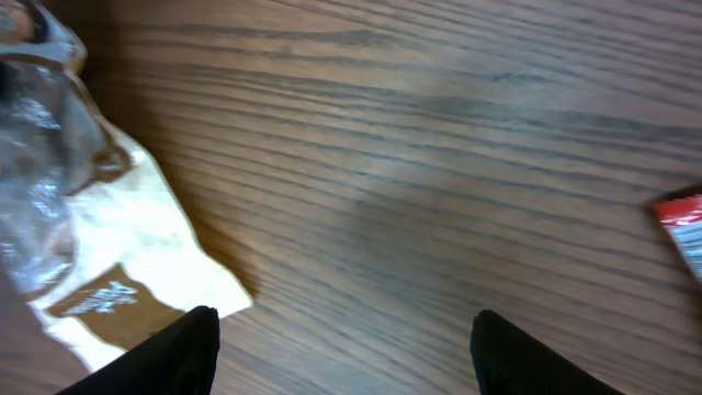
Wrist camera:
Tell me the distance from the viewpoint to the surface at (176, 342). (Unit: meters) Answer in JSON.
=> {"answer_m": 0.073}
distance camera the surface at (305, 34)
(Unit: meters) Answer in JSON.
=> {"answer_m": 0.177}
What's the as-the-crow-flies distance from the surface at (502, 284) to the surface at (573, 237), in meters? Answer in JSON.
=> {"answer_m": 0.038}
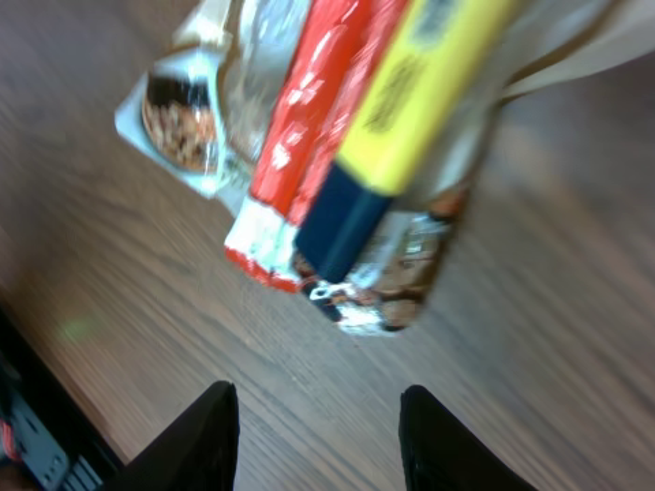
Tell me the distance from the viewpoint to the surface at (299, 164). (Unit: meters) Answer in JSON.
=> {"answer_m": 0.146}
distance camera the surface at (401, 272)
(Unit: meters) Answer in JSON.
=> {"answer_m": 0.161}
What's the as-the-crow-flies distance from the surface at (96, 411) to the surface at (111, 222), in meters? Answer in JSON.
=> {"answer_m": 0.171}
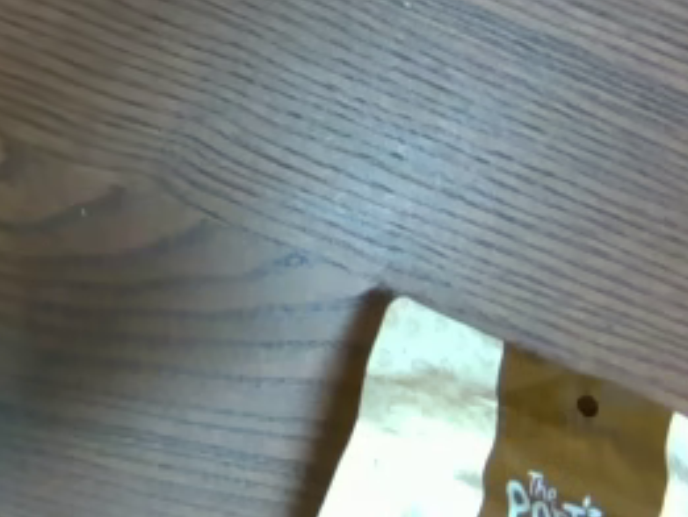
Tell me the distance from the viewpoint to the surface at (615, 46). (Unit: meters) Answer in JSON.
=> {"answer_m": 0.299}
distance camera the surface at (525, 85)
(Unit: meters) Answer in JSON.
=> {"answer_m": 0.295}
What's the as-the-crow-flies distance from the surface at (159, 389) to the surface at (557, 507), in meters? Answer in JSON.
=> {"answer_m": 0.131}
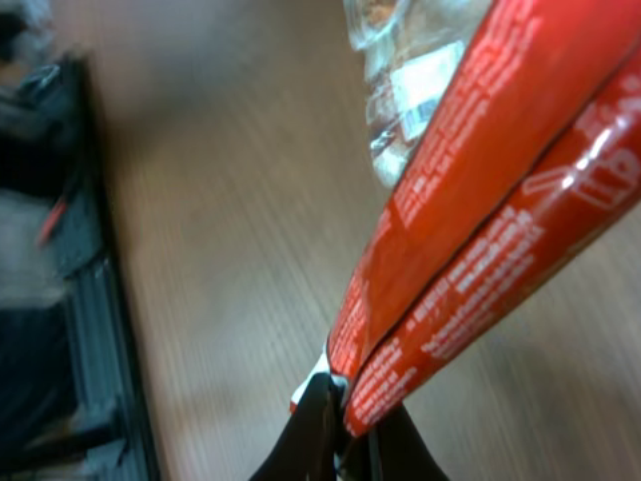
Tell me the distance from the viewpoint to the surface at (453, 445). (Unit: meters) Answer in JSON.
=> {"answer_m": 0.254}
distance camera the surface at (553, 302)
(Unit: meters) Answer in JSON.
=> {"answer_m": 0.237}
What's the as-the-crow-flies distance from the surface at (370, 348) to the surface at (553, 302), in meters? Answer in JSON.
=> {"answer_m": 0.207}
